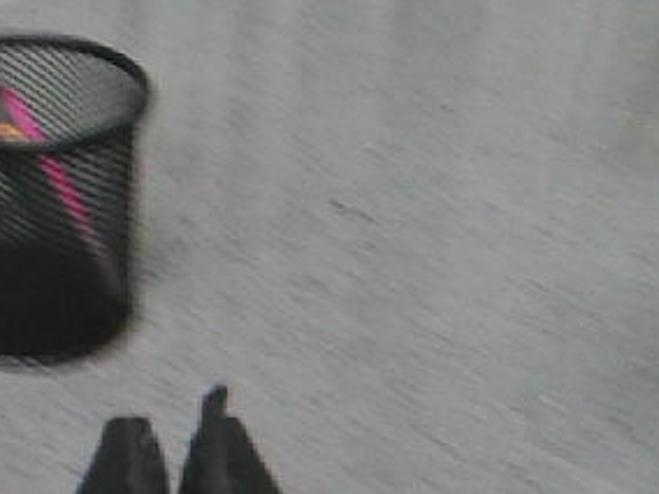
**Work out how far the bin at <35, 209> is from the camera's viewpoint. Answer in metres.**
0.374 m

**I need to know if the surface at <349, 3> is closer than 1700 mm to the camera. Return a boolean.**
True

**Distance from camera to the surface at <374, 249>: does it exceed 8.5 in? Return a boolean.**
True

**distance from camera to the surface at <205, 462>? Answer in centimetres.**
10.0 cm

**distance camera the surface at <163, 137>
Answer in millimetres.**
567 mm

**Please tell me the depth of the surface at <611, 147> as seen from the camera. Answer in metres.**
0.616 m

